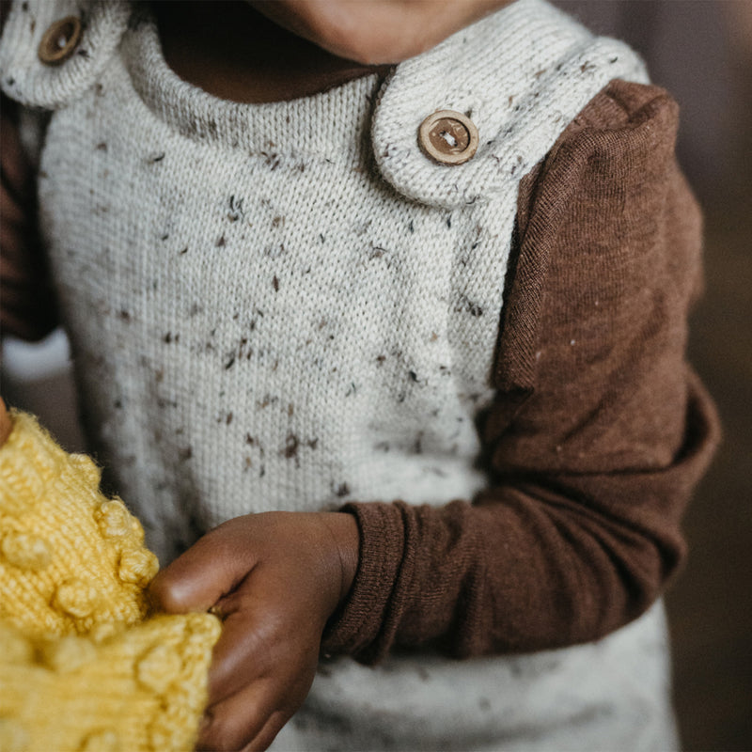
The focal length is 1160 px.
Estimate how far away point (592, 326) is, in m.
0.43
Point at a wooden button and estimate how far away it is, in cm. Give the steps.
Location: (447, 137)
Edge pixels: (418, 130), (477, 144)
Size in pixels = sqrt((477 - 418)**2 + (144 - 130)**2) = 61 px
Actual size ~ 2.1 cm
Distance = focal length * actual size / size in pixels = 1160 * 2.1 / 61 = 39.9 cm
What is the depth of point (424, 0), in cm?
37.3
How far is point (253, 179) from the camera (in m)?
0.44
